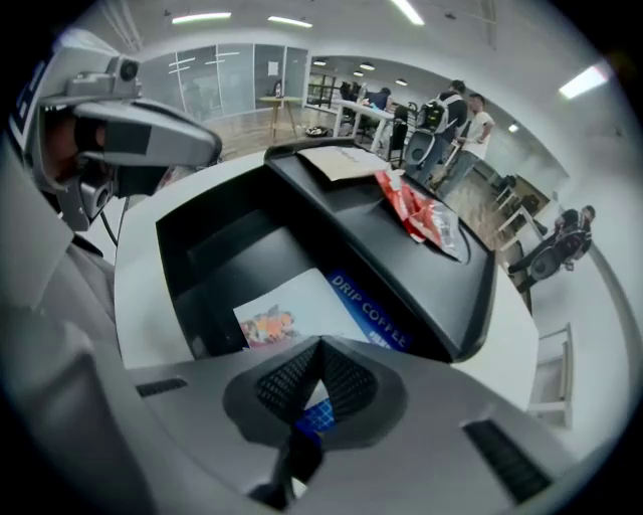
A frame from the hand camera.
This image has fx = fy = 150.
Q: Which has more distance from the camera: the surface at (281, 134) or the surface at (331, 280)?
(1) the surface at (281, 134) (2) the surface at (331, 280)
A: 1
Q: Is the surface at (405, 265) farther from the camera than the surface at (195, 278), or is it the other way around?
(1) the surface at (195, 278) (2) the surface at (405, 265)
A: 1
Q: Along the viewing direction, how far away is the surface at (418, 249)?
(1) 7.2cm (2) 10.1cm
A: 2
